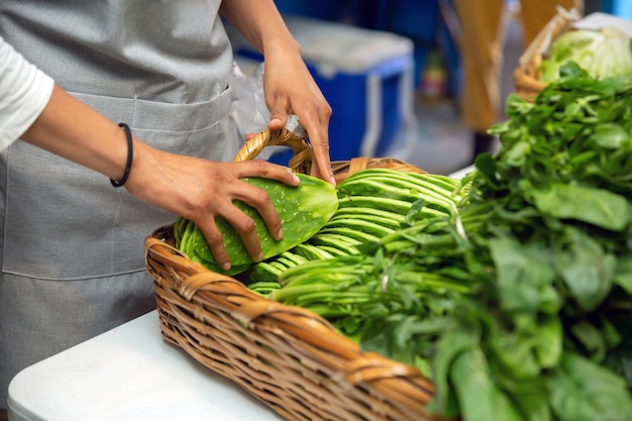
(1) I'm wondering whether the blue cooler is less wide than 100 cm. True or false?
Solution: True.
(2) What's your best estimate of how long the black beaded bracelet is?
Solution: 7 cm.
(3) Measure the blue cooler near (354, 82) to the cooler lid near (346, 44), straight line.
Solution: 13 cm.
